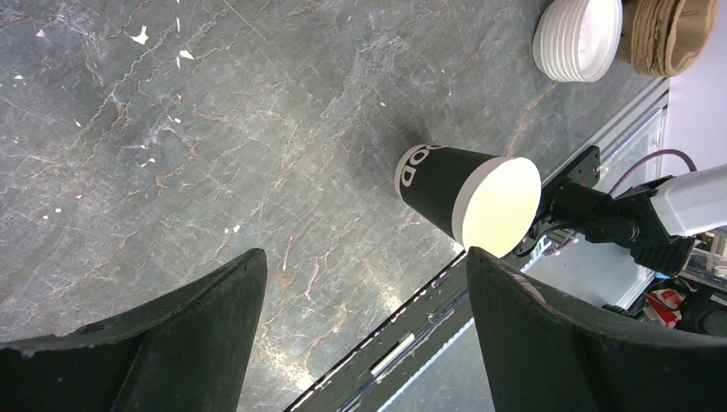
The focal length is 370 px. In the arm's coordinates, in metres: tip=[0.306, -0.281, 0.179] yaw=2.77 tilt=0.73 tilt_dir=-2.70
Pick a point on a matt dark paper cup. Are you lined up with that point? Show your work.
Matt dark paper cup: pixel (471, 189)
Going straight down, the gripper lands at: (250, 163)
Offset right in the image ≈ 0.131 m
Offset up in the image ≈ -0.016 m
Image right, in the arm's axes = (cos(yaw), sin(yaw)) = (cos(2.77), sin(2.77)) = (-0.932, 0.363)
Image up, in the arm's axes = (-sin(yaw), cos(yaw)) = (-0.363, -0.932)
Move = offset right × image right + offset up × image up = 0.131 × (-0.932, 0.363) + (-0.016) × (-0.363, -0.932) = (-0.116, 0.062) m
New position = tip + move = (0.306, -0.281) + (-0.116, 0.062) = (0.190, -0.219) m
Distance to move = √((-0.116)² + 0.062²) = 0.132 m
Lined up (within 0.02 m)? 0.132 ≥ 0.02, so no
